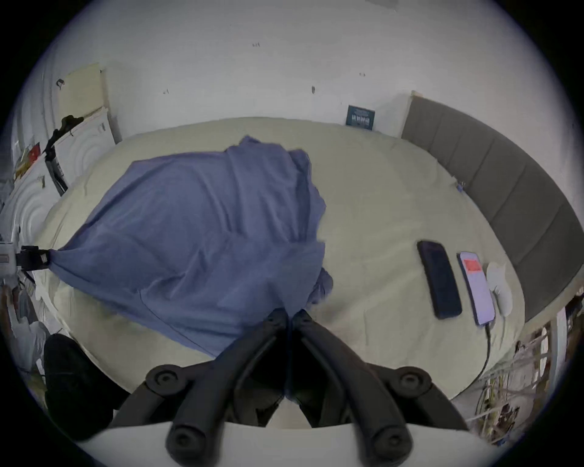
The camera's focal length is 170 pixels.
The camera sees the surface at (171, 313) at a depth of 5.9 inches.
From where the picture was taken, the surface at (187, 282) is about 6.9 inches away.
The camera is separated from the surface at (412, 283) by 8.7 inches.
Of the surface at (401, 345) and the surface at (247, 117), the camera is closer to the surface at (401, 345).
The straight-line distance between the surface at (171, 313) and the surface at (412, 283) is 13.1 inches.
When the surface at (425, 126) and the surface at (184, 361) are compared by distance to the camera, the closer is the surface at (184, 361).
